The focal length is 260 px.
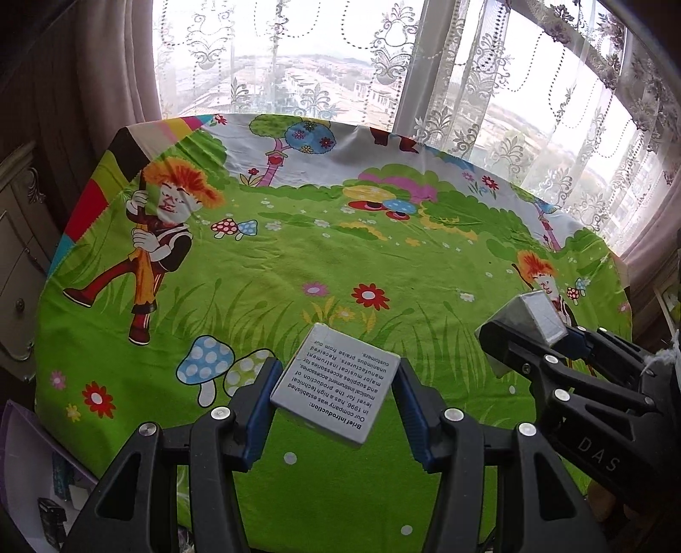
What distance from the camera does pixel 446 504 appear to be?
42 millimetres

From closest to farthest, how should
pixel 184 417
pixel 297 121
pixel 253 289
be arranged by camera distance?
1. pixel 184 417
2. pixel 253 289
3. pixel 297 121

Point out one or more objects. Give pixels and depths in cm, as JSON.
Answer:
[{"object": "cartoon tablecloth", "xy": [297, 263], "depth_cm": 28.5}, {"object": "printed box", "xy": [336, 383], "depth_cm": 9.8}]

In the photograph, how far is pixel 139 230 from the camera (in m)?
0.245

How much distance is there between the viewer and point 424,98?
42.6 cm

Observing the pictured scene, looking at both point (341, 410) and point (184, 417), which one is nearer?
point (341, 410)

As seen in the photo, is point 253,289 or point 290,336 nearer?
point 290,336

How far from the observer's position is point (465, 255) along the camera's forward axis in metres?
0.347

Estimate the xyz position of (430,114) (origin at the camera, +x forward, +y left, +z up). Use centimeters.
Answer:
(43.8, -20.3, 38.6)

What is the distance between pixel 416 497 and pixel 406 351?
0.136 meters

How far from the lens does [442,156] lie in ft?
1.538

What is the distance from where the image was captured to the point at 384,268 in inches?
11.90

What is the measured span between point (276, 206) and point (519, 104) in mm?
583

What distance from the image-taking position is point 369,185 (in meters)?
0.428

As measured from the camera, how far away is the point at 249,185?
375 millimetres

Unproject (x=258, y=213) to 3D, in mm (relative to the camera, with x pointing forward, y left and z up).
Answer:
(335, 105, 110)

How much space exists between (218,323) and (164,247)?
133mm

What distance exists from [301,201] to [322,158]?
5.79 inches
